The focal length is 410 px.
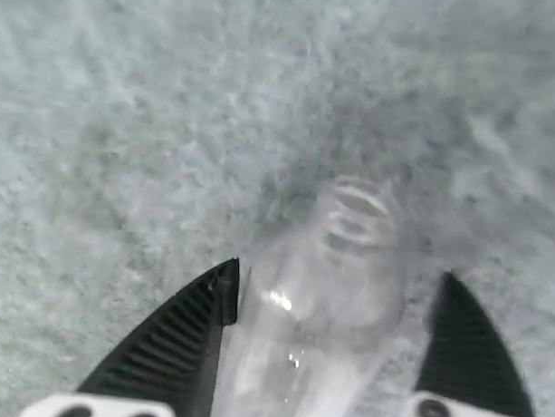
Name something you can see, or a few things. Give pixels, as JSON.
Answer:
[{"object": "capless bottle", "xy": [322, 327]}]

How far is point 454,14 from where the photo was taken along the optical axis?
0.298ft

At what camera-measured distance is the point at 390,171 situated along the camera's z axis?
111mm

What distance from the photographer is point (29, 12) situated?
0.105 metres

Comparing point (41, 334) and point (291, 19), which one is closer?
point (291, 19)

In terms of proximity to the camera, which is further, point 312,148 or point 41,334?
point 41,334

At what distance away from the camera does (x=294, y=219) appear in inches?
4.83

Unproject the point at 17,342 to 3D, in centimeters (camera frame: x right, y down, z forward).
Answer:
(-11.0, 5.7, 17.5)

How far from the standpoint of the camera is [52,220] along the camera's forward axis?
5.45 inches

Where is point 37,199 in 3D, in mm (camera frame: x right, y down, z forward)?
(-78, -3, 135)

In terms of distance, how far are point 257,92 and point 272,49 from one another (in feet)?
0.037

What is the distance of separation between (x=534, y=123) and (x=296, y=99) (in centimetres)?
5.9

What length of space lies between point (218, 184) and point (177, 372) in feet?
0.175

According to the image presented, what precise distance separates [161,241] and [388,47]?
0.090 metres

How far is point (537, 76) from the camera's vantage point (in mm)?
94

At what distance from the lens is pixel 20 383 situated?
0.628ft

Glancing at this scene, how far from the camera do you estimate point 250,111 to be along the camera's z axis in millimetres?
109

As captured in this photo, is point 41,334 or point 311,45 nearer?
point 311,45
